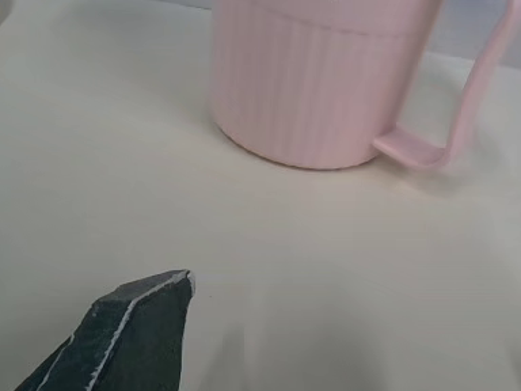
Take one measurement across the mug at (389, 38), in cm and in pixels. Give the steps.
Physical size: about 9.5 cm
Endpoints: (213, 38), (512, 38)
Apparent size = 512 - 213 = 299 px
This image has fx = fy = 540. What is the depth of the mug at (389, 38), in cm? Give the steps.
Distance from the camera = focal length * physical size / apparent size = 540 * 9.5 / 299 = 17.2 cm
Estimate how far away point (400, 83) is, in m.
0.18
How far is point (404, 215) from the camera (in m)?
0.19
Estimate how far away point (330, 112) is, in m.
0.18
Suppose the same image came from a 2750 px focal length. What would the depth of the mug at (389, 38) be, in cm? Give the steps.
Distance from the camera = focal length * physical size / apparent size = 2750 * 9.5 / 299 = 87.4 cm
